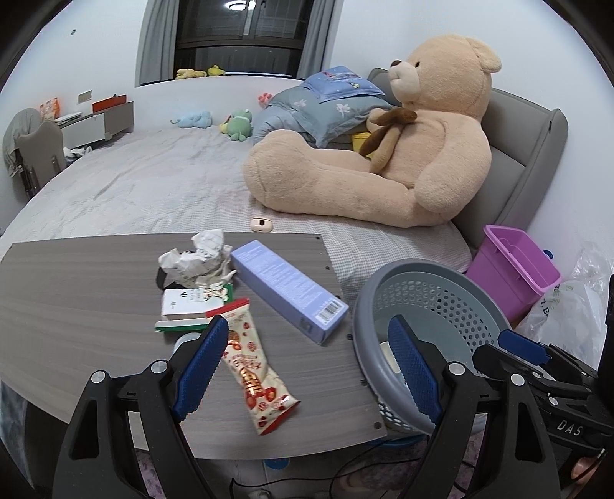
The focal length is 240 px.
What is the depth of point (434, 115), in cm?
54.6
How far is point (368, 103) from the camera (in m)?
0.89
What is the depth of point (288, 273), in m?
0.27
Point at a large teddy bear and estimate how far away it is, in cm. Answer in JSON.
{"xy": [383, 153], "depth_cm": 67.6}
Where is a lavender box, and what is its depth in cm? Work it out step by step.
Pixel: (288, 289)
Opposite edges: (270, 307), (299, 270)
Size in pixels = sqrt((299 - 270)**2 + (307 - 270)**2) = 47 px
True size ~ 5.3 cm
Distance from the camera = focal length * true size / size in pixels = 240 * 5.3 / 47 = 27.1 cm
